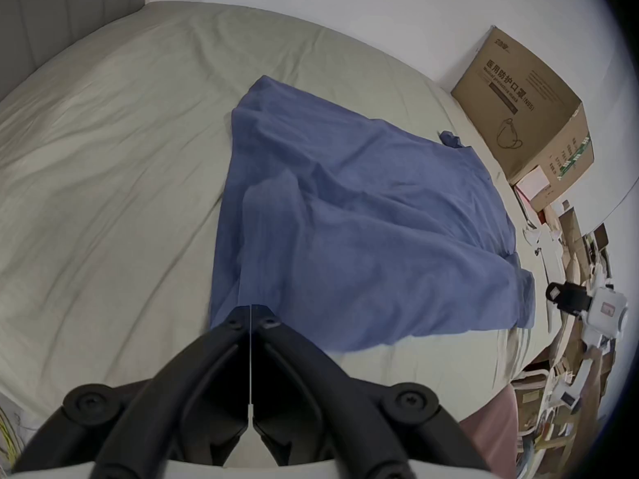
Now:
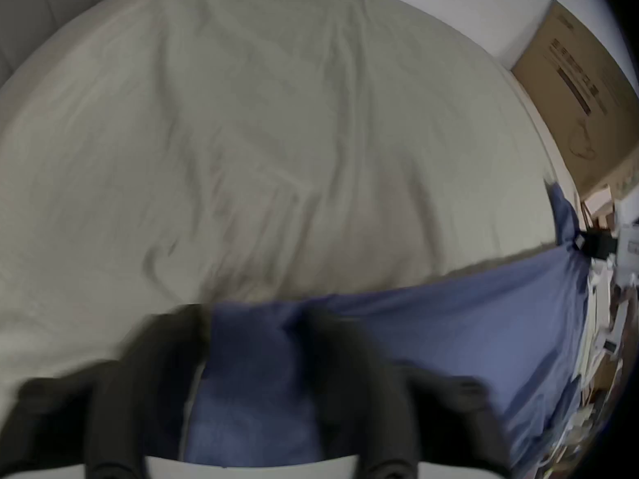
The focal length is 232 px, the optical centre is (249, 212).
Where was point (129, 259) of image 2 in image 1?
[191, 104]
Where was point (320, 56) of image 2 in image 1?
[274, 62]
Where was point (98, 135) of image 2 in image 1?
[172, 73]
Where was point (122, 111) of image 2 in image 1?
[183, 68]
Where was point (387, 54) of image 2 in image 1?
[314, 65]
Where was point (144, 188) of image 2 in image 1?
[197, 89]
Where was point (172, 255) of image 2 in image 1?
[209, 105]
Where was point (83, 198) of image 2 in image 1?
[168, 89]
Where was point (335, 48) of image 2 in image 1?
[283, 60]
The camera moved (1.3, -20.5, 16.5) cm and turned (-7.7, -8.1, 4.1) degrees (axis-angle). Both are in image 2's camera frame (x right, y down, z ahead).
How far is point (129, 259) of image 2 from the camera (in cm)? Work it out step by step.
In image 1: (191, 104)
Lens distortion: too large to triangulate
Estimated depth ≈ 11.2 cm
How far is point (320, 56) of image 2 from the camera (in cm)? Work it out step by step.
In image 1: (274, 62)
Lens distortion: too large to triangulate
Estimated depth ≈ 18.4 cm
